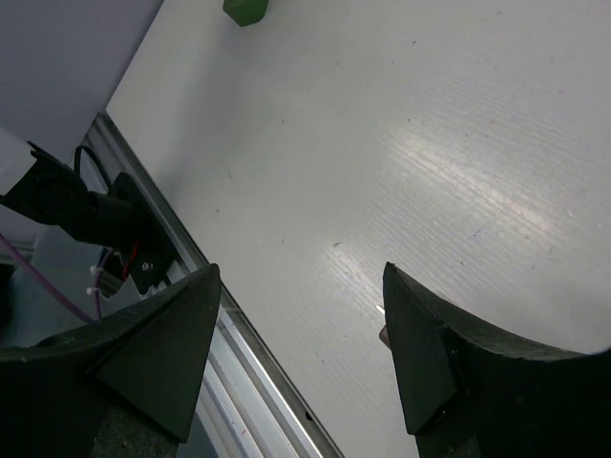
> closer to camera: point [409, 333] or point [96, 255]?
In this photo, of point [409, 333] and point [96, 255], the one closer to the camera is point [409, 333].
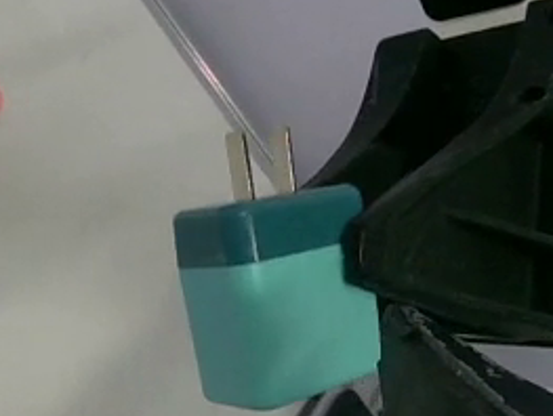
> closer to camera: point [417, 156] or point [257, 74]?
In this photo, of point [417, 156] and point [257, 74], the one closer to the camera is point [417, 156].
